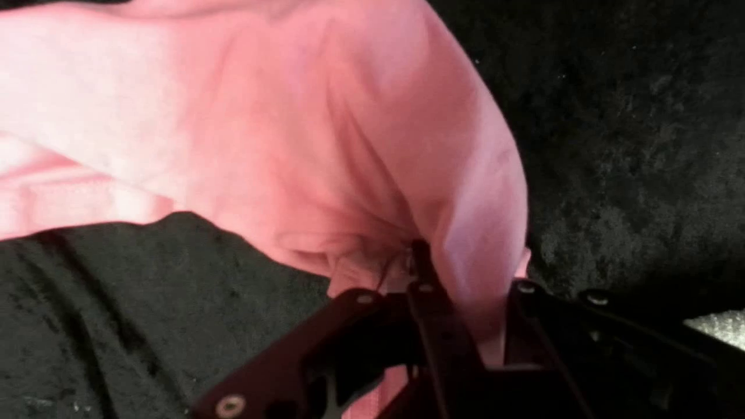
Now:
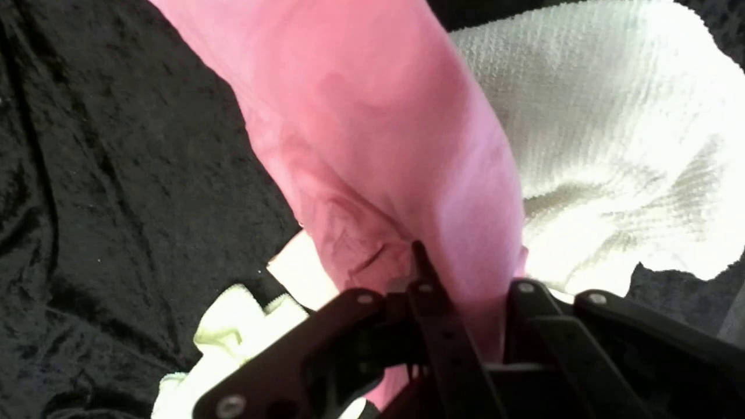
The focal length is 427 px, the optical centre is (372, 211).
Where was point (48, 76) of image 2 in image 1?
[130, 367]
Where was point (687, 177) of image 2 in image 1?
out of view
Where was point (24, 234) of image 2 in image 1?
out of view
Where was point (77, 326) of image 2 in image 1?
out of view
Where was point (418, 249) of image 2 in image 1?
on the gripper
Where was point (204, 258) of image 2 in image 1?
out of view
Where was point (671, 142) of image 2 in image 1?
out of view
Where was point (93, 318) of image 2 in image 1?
out of view
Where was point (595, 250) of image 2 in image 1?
out of view
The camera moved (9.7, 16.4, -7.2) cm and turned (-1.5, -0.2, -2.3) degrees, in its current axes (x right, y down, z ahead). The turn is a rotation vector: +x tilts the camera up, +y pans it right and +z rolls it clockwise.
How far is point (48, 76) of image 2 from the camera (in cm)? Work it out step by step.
In image 1: (130, 367)
Lens distortion: small
With the camera's turn undone = (130, 367) rotated by (1.5, 0.2, 2.3) degrees = (128, 344)
Disparity in y = 344 - 76 = 268 px
Pixels from centre = 344 - 211 = 133 px
Depth = (focal length * move down - pixels from centre * move ahead) / disparity = (427 * 16.4 - 133 * (-7.2)) / 268 = (7002.8 - (-957.6)) / 268 = 7960.4 / 268 = 29.7 cm
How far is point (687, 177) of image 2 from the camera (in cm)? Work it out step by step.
In image 1: out of view, so can't triangulate
Depth by eye: about 23.1 cm
